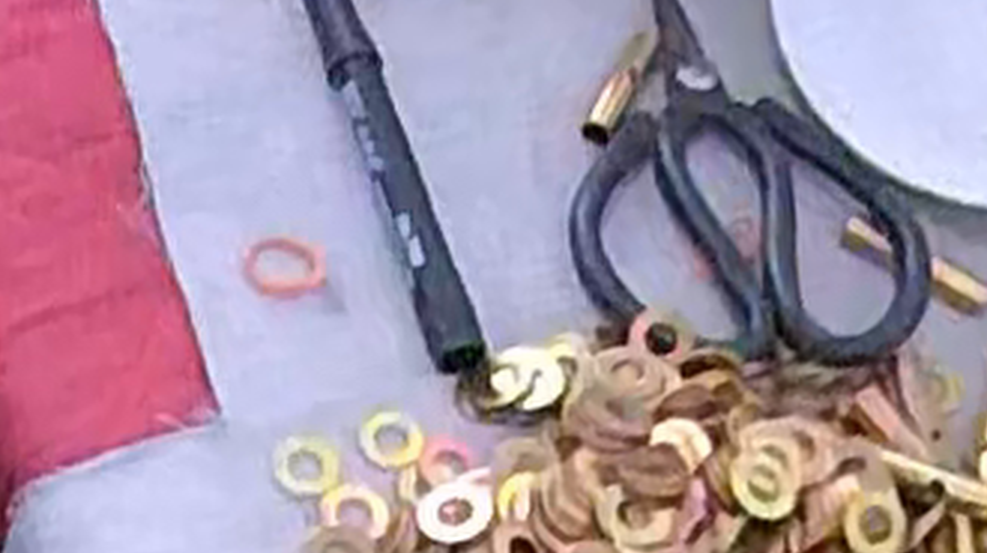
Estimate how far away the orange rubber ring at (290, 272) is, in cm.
46.4
